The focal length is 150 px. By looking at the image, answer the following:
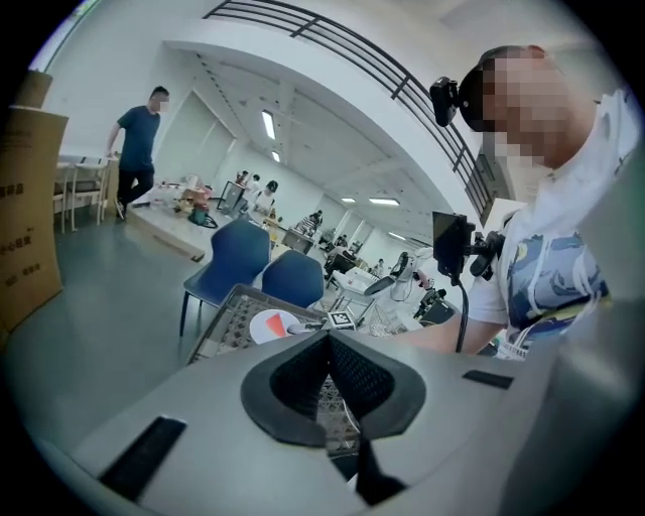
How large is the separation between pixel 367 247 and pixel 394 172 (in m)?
3.869

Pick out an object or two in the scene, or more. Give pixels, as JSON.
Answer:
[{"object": "person", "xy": [137, 152]}, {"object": "plate", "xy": [271, 324]}]

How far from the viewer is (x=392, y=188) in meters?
3.290

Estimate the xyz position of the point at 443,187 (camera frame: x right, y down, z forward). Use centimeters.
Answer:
(184.2, -104.6, 186.1)

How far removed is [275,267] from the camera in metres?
0.978

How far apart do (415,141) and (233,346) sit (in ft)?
8.395

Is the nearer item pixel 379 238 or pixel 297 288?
pixel 297 288

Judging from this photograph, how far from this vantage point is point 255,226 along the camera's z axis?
1090mm

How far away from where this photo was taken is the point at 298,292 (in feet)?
3.408

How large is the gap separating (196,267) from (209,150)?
4.378 metres

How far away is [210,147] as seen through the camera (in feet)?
11.084

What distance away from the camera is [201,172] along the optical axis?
11.925 ft

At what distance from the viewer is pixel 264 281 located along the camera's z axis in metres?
0.974

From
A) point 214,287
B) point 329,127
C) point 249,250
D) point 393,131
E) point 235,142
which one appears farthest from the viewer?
point 235,142

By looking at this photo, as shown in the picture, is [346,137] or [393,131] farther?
[346,137]

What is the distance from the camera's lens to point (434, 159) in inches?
65.07

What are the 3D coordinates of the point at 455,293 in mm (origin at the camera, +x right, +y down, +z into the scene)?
(2877, 833, 2677)

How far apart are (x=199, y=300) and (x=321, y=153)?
4033 mm
